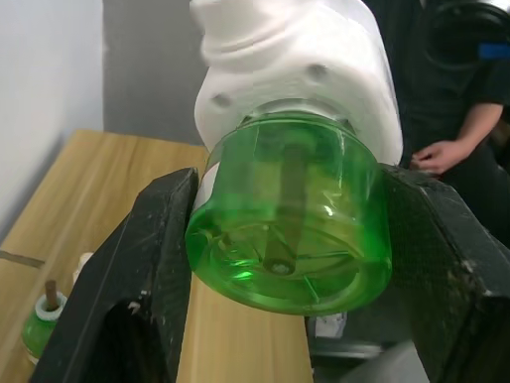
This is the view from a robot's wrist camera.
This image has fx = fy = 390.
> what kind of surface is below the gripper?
a light wooden tabletop
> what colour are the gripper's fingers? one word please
black
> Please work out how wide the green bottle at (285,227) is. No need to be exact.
4 centimetres
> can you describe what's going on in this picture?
a black gripper is holding a see-through green container with a white plastic top above a wooden surface. another green container with a brown stick-like piece poking out of it sits at the lower left. someone in dark clothes is partly visible in the background.
